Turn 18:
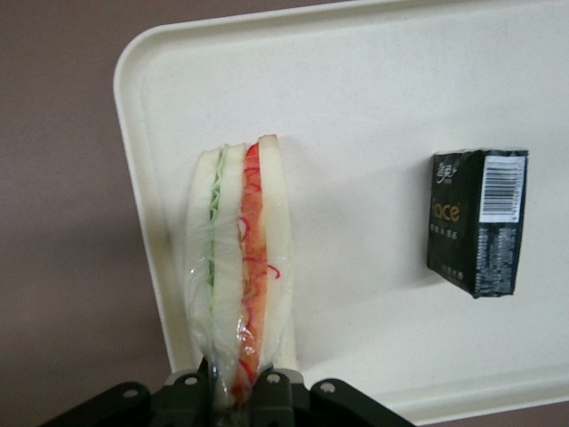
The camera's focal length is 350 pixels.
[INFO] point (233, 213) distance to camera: 0.155 m
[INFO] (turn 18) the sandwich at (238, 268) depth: 0.141 m
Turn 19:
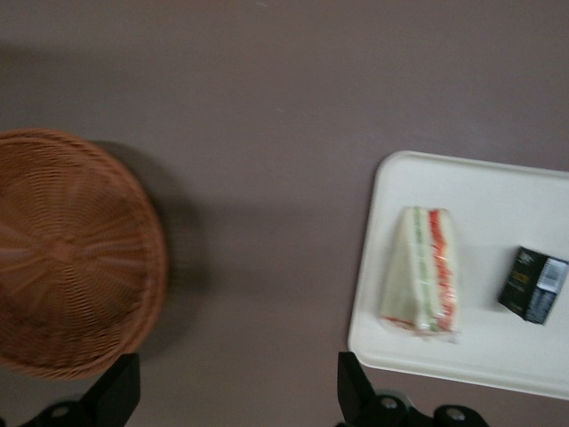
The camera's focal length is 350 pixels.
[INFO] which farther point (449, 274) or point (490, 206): point (490, 206)
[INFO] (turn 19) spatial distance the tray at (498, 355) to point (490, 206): 0.185 m
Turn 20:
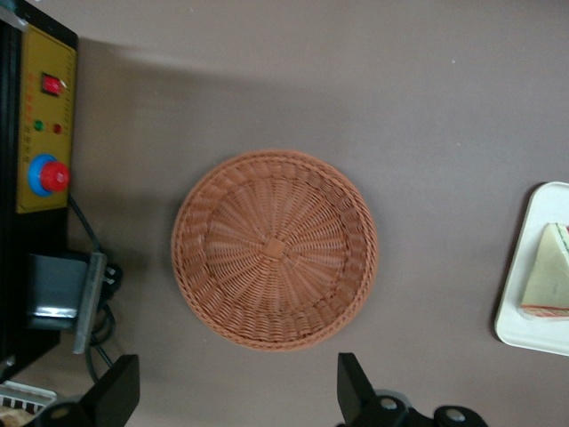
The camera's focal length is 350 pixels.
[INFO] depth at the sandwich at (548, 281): 0.510 m
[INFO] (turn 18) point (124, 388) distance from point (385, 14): 0.231 m
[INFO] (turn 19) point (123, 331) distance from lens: 0.419 m
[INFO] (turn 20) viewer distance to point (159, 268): 0.550 m
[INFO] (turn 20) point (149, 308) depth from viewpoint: 0.560 m
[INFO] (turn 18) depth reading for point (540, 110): 0.220 m
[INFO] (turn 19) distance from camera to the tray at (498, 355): 0.421 m
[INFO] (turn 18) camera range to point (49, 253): 0.216 m
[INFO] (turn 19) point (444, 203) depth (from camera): 0.404 m
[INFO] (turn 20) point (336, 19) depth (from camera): 0.498 m
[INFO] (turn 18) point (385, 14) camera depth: 0.207 m
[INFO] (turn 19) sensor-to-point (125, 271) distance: 0.426 m
